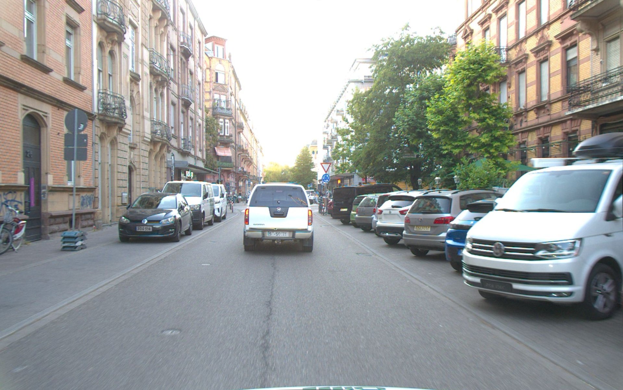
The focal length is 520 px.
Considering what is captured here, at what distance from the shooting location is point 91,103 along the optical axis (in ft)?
64.7

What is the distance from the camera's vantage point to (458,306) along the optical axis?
7622 millimetres

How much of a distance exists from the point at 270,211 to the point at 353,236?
7.02 metres

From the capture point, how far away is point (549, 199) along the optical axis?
286 inches

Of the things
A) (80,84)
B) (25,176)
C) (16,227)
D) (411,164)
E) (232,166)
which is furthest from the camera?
(232,166)

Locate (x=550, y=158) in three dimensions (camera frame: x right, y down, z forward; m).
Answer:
(3.80, -0.52, 8.53)

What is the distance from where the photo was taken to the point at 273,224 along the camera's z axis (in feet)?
42.6

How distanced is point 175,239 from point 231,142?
185 feet

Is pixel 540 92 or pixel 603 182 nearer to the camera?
pixel 603 182

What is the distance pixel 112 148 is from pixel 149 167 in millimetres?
5531

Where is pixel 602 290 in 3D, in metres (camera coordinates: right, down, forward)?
(3.49, 1.15, 6.40)

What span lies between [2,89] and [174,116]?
74.6 ft

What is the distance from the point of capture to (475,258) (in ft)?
23.8

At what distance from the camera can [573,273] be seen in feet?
20.6

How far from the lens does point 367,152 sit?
3573 centimetres

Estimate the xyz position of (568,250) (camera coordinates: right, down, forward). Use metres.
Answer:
(3.07, 0.68, 6.39)

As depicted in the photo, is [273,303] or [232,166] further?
[232,166]

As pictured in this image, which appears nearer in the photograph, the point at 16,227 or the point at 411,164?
the point at 16,227

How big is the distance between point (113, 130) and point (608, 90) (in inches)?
782

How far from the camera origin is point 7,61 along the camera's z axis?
13.7 m

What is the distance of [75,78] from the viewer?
61.1 feet

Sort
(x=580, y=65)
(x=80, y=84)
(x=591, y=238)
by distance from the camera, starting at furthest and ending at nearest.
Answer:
(x=580, y=65) > (x=80, y=84) > (x=591, y=238)

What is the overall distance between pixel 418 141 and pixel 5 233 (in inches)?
953
